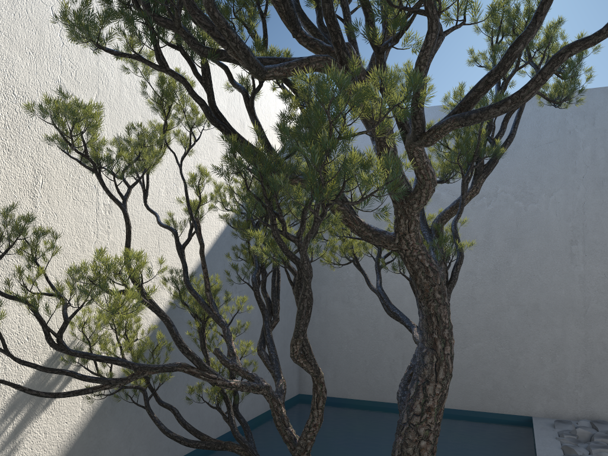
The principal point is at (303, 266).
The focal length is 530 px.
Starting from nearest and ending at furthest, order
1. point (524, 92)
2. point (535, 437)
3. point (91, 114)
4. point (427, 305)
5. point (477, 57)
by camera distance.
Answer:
point (524, 92) → point (91, 114) → point (427, 305) → point (477, 57) → point (535, 437)

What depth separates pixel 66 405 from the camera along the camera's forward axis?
2.54m

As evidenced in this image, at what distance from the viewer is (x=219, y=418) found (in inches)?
152

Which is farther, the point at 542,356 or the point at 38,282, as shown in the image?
the point at 542,356

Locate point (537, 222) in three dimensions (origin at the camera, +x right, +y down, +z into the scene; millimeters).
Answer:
(1993, -373, 4480)

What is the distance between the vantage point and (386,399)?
494cm

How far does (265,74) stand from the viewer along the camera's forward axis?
1.47m

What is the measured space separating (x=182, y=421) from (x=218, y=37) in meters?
1.76

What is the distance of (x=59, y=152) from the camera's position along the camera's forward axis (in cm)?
250

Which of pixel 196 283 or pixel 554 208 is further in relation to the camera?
pixel 554 208

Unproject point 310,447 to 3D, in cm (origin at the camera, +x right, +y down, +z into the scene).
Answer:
(3, 71, 205)

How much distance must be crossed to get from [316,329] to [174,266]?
7.18 feet

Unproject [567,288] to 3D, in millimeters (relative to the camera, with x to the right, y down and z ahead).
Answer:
(2203, 190, 4384)

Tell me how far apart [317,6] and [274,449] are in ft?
9.33

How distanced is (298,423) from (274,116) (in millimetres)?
2696

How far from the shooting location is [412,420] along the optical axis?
1863 millimetres

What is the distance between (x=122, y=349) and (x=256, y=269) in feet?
2.31

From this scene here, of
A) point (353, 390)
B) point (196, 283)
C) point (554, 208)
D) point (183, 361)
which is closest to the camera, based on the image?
point (196, 283)

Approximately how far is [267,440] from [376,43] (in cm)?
318

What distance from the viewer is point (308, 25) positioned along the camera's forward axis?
6.92 ft

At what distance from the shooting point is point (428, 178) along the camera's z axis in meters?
1.72

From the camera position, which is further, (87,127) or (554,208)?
(554,208)

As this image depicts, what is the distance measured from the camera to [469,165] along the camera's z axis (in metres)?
2.18
